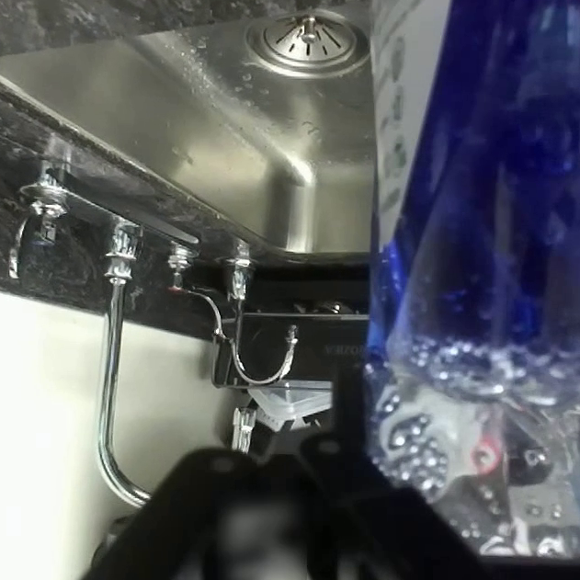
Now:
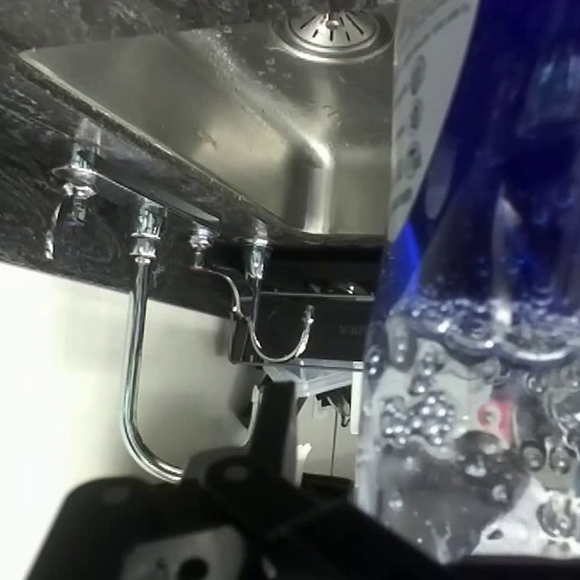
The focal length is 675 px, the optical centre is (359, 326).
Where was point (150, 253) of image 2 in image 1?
[125, 273]
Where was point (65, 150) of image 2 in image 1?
[34, 168]
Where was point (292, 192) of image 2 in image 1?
[274, 211]
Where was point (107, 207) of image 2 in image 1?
[81, 227]
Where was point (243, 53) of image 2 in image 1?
[218, 69]
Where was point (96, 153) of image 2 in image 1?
[67, 171]
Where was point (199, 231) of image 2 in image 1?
[178, 250]
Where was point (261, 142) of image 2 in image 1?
[240, 159]
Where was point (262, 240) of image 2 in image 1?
[244, 260]
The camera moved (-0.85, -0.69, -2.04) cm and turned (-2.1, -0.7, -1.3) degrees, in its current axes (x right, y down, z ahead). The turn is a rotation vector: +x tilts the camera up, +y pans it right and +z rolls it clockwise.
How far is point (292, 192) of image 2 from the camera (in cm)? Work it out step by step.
Same point in image 1: (274, 211)
Lens distortion: small
Corrected for the turn = (274, 211) rotated by (2.1, 0.7, 1.3) degrees = (285, 184)
Shift in y = 184 - 192 = -8 px, too small to triangulate
Depth ≈ 87.1 cm
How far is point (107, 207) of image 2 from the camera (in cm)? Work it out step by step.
Same point in image 1: (81, 227)
Lens distortion: small
Corrected for the turn = (81, 227) rotated by (2.1, 0.7, 1.3) degrees = (91, 196)
Shift in x = 91 - 107 = -16 px
Pixels from centre = 91 - 359 = -268 px
Depth = (focal length * move right - pixels from centre * move ahead) / shift = (675 * (-0.85) - (-268) * (-2.04)) / (-16) = (-573.75 - 546.72) / (-16) = -1120.47 / (-16) = 70.0 cm
